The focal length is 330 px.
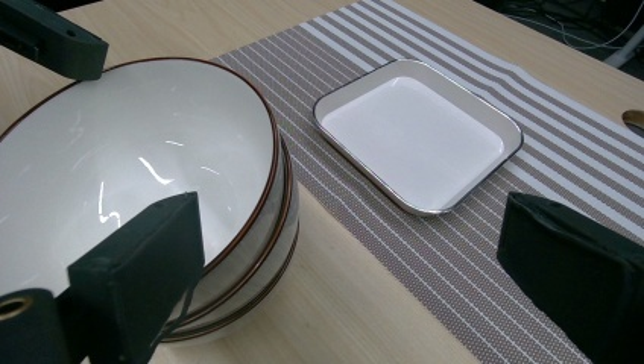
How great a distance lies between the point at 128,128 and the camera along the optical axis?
0.537 ft

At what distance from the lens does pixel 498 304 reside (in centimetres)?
22.2

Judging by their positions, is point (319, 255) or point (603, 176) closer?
point (319, 255)

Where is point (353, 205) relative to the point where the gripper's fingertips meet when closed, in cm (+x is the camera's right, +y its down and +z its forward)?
(1.6, 1.2, 14.8)

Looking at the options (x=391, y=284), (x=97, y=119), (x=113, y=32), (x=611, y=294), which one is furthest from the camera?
(x=113, y=32)

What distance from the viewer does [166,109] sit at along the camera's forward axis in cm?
16.2

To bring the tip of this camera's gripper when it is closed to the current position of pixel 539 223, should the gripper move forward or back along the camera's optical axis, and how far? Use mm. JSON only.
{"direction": "back", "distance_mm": 38}

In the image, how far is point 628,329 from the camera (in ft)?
0.188

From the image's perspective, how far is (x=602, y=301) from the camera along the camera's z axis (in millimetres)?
61

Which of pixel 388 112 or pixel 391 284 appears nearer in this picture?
pixel 391 284

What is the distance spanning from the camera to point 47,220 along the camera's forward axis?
0.488 feet

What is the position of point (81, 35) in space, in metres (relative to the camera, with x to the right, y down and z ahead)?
(-0.096, -0.059, 0.131)

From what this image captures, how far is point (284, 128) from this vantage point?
0.998ft

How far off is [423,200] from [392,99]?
12.2cm

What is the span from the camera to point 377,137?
303mm

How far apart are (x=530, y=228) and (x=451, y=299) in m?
0.165

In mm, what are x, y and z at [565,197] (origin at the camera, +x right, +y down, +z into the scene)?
(208, 14, 278)

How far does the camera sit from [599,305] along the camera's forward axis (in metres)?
0.062

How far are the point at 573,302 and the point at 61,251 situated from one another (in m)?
0.186

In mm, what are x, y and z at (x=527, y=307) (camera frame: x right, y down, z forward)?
(140, 85, 222)

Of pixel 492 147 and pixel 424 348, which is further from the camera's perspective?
pixel 492 147

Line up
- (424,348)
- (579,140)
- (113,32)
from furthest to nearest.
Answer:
(113,32) > (579,140) > (424,348)

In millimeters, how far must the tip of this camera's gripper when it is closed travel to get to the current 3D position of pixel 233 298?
61

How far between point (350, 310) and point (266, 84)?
23.4cm

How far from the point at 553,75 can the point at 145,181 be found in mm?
444

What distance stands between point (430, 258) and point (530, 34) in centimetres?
38.3

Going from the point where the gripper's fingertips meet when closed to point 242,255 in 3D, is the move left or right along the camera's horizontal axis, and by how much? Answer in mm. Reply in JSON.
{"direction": "left", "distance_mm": 37}
